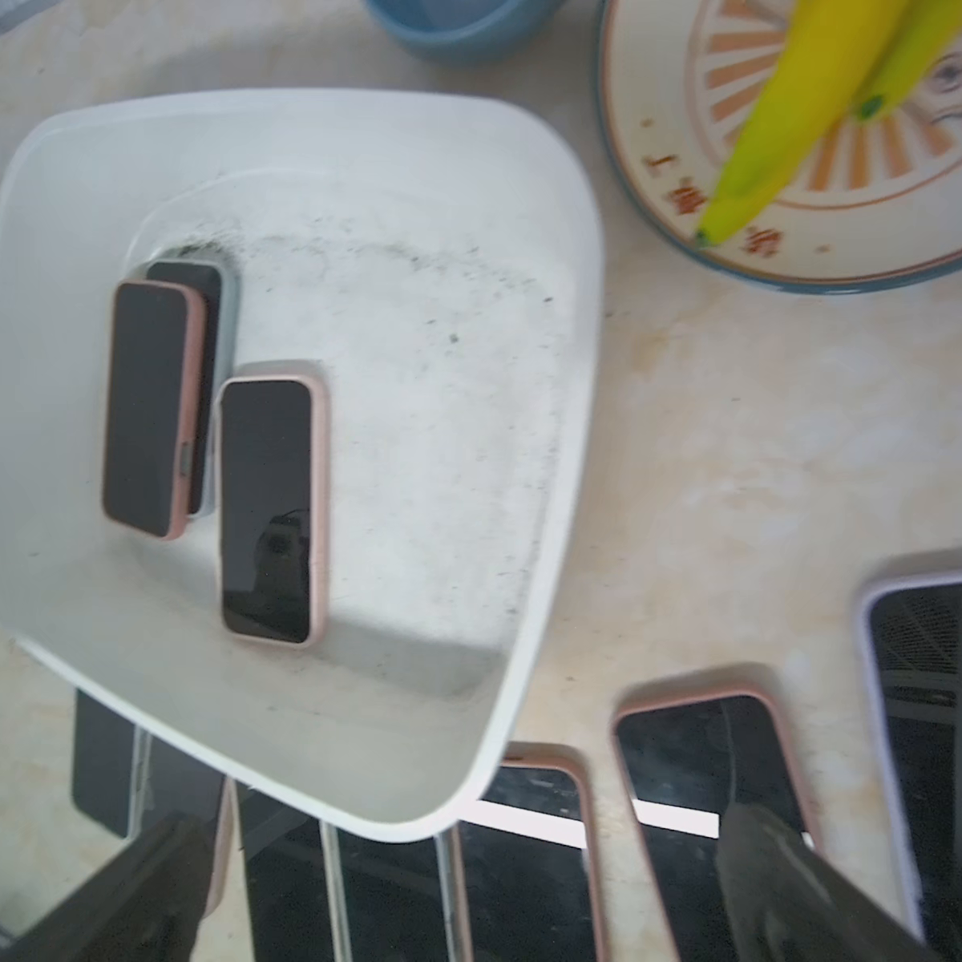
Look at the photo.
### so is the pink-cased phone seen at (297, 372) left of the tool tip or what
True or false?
true

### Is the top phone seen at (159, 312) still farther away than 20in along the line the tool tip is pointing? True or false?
false

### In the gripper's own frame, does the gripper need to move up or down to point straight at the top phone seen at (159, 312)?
You'd move up.

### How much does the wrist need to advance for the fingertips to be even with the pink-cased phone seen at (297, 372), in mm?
Still 258mm.

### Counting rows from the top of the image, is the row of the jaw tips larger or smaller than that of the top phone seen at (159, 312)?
The row number is larger for the jaw tips.

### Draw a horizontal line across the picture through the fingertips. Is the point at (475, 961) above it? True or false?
False.

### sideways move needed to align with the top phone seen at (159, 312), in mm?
Close to 196mm left.

